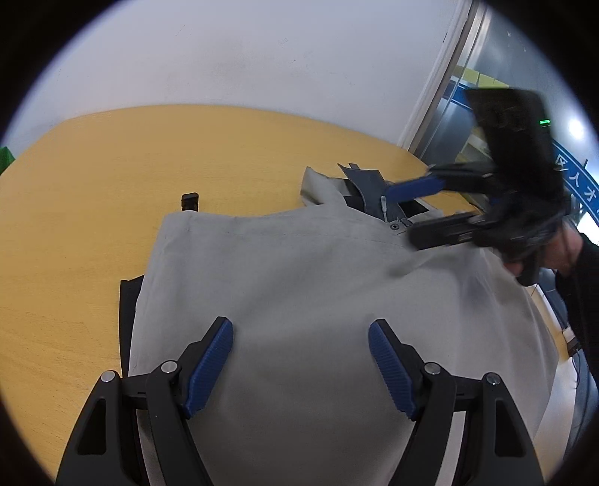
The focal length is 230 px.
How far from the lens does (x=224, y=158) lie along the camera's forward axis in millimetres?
289

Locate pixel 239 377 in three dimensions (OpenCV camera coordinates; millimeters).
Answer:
(-30, 61, 101)

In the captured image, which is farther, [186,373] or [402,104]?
[402,104]

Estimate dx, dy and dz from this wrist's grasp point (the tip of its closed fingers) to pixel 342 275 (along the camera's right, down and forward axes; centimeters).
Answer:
(3.1, -2.1, 3.0)

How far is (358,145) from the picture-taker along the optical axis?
0.546 metres

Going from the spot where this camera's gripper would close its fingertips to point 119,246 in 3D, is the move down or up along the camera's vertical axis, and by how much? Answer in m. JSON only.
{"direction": "up", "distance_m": 0.043}

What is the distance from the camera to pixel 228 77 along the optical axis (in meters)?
0.449

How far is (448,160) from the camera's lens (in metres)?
0.706

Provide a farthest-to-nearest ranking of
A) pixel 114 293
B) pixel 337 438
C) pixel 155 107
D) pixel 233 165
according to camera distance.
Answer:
pixel 155 107
pixel 233 165
pixel 114 293
pixel 337 438

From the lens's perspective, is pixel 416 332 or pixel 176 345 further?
pixel 416 332

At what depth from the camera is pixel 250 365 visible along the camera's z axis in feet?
0.351

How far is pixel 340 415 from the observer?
9.7cm

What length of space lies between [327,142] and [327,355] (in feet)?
1.537

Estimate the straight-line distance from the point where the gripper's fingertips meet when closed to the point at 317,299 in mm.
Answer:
19

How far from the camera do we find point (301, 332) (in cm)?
12.5

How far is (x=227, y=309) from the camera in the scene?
0.125 meters

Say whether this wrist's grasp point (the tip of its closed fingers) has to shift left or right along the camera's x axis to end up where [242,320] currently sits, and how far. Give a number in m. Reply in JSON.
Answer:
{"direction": "left", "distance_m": 0.032}

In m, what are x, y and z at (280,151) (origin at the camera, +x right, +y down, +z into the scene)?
(-0.031, -0.175, 0.356)

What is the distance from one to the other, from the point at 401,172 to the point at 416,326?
0.495 meters

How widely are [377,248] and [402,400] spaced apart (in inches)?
5.41

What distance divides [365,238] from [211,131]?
338 millimetres

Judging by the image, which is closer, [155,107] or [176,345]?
[176,345]

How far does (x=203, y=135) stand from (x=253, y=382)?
380 millimetres

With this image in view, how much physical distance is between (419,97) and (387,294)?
86.3 cm

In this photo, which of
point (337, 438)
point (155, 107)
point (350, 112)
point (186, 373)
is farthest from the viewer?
point (350, 112)

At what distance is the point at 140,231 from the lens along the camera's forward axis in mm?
167

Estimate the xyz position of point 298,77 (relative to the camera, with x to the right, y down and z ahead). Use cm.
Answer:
(-0.2, -50.3, 50.6)
